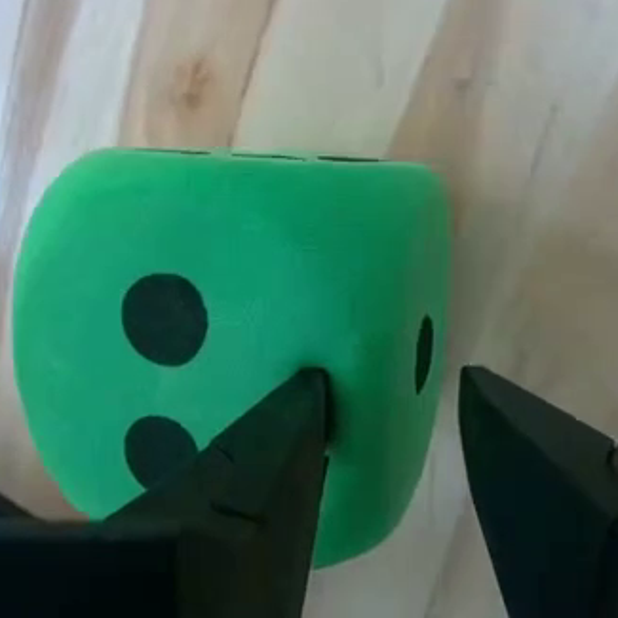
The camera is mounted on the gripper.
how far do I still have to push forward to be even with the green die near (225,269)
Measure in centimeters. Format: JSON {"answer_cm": 0.7}
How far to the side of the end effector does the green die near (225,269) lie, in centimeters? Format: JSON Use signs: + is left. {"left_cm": 3.0}
